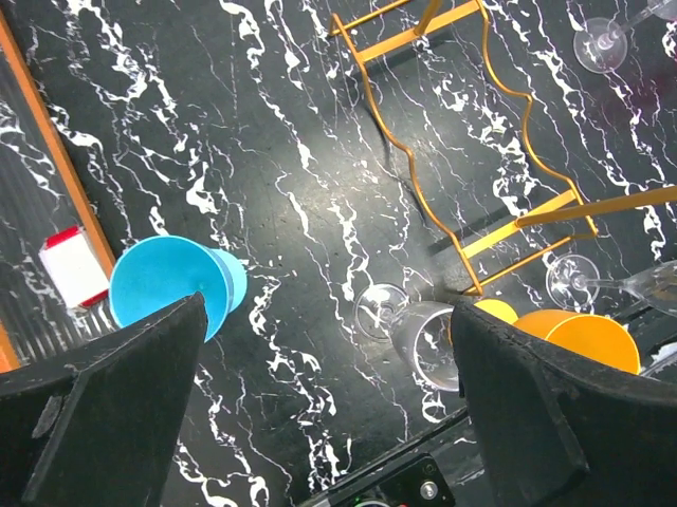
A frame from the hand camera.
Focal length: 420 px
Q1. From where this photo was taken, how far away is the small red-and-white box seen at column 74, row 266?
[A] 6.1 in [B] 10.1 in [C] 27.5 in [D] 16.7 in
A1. [D] 16.7 in

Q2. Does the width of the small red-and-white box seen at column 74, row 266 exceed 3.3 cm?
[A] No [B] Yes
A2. [B] Yes

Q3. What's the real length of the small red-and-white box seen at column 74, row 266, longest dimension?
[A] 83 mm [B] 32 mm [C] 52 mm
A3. [A] 83 mm

